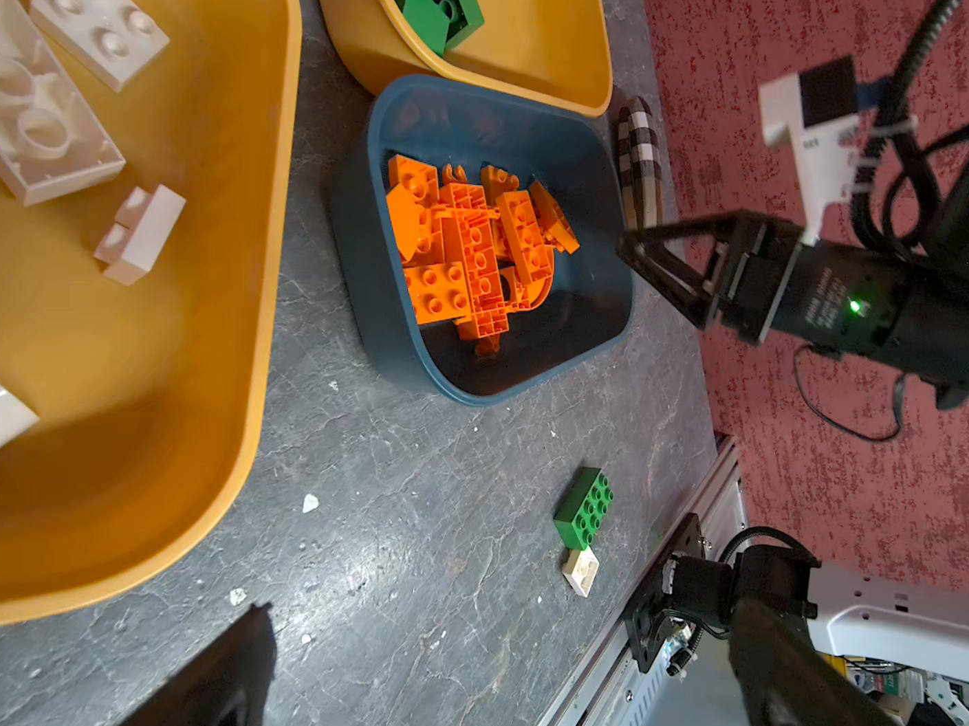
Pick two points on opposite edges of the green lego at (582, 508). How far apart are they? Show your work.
True size ~ 6.8 cm
Edges: (565, 545), (601, 471)
Size in the image = sqrt((601 - 565)**2 + (545 - 471)**2) = 82 px
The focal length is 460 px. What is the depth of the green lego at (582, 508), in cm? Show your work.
Depth = focal length * true size / size in the image = 460 * 6.8 / 82 = 38.1 cm
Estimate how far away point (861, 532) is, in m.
0.691
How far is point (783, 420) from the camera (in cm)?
71.7
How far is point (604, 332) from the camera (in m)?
0.379
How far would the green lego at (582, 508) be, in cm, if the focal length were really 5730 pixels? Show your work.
Depth = focal length * true size / size in the image = 5730 * 6.8 / 82 = 475.2 cm
